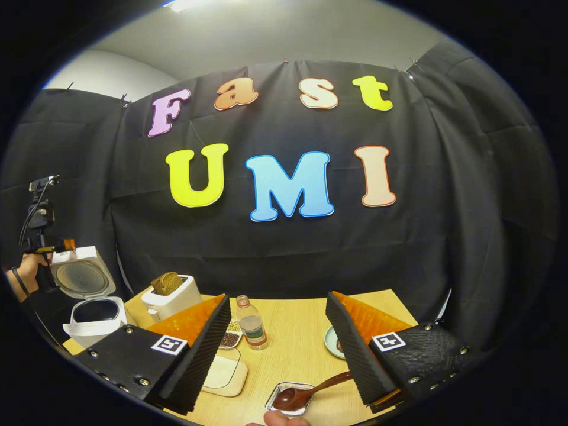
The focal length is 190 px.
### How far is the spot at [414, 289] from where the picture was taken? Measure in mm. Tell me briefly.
653 mm from the camera.

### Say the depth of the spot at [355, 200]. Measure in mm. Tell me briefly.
692 mm from the camera.

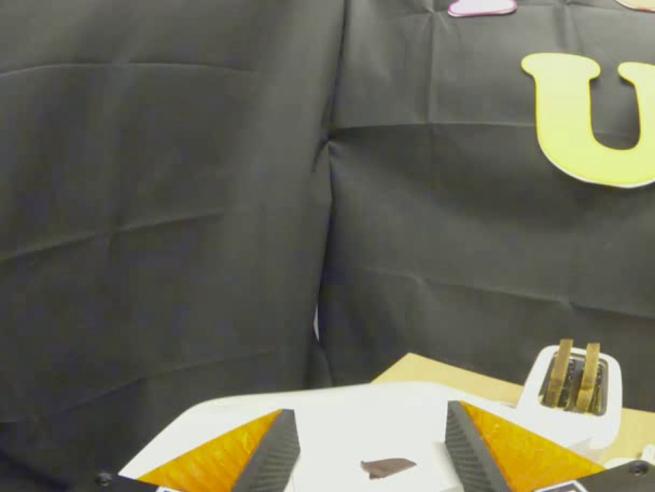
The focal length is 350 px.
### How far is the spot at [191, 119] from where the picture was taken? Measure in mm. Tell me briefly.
535 mm from the camera.

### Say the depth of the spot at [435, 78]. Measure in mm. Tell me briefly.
598 mm from the camera.

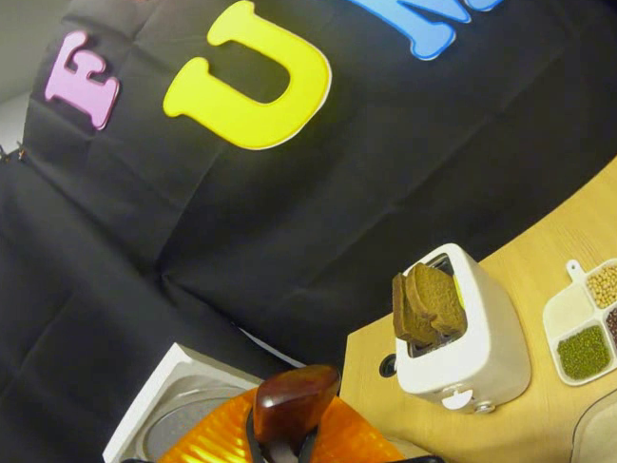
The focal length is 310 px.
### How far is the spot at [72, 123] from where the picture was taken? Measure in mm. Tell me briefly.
572 mm from the camera.

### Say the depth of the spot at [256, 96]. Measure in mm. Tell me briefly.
503 mm from the camera.

